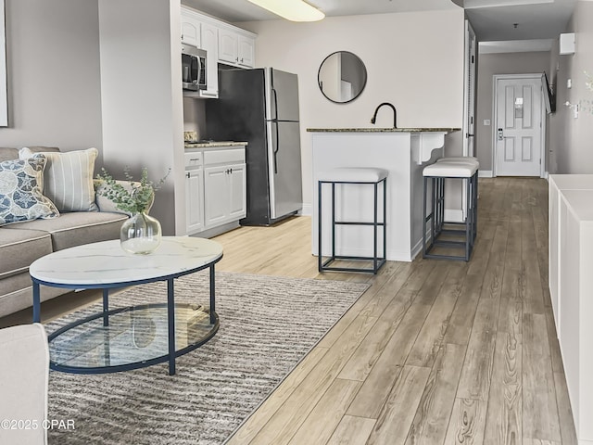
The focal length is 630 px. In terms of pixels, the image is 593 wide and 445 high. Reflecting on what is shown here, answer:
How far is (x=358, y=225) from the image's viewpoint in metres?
4.88

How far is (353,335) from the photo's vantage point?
10.4 ft

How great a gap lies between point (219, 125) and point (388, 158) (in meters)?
2.64

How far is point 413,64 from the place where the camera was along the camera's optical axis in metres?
7.00

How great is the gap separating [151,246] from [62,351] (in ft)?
1.98

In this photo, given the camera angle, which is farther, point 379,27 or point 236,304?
point 379,27

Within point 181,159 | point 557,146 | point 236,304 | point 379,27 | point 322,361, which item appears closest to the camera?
point 322,361

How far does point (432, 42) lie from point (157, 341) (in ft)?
16.8

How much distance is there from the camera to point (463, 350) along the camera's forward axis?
2928mm

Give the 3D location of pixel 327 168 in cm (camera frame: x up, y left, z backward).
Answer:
(43, -25, -502)

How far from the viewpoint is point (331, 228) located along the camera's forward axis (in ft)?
16.4

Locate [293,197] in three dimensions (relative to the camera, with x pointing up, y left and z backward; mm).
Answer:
(296, 38, -7324)

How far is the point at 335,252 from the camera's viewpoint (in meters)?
5.01

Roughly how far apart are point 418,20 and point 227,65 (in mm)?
2154

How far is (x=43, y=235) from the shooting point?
3.44 meters

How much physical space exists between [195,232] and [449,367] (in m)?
3.39

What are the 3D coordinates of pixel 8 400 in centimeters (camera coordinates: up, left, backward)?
(-36, 57, -126)

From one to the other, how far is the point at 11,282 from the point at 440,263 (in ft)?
9.88

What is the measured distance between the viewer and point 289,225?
22.4ft

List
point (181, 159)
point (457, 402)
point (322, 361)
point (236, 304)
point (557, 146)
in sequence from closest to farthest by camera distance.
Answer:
point (457, 402), point (322, 361), point (236, 304), point (181, 159), point (557, 146)

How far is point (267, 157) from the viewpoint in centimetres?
669

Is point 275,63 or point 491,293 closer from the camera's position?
point 491,293

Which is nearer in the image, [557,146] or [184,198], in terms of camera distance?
[184,198]
